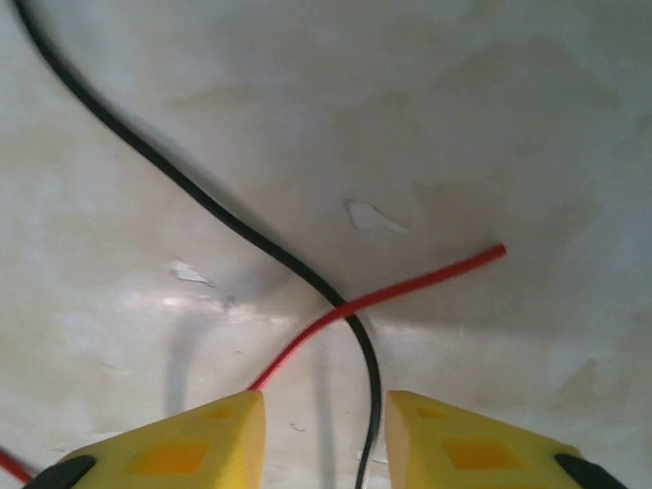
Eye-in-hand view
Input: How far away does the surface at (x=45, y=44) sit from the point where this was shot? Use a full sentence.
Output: From the viewpoint of this photo, the surface at (x=45, y=44) is 101 millimetres away.
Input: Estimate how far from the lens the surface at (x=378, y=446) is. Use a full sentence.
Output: Looking through the camera, the surface at (x=378, y=446) is about 129 millimetres away.
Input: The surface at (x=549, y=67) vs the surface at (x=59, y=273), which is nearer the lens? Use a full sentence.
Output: Comparing the surface at (x=549, y=67) and the surface at (x=59, y=273), the smaller distance from the camera belongs to the surface at (x=549, y=67).
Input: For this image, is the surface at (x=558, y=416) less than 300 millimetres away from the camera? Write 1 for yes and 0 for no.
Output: 1
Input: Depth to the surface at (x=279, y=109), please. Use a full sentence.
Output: Measured from the camera, the surface at (x=279, y=109) is 102 millimetres away.
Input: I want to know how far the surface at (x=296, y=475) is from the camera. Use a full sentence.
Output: The distance from the camera to the surface at (x=296, y=475) is 135 millimetres.
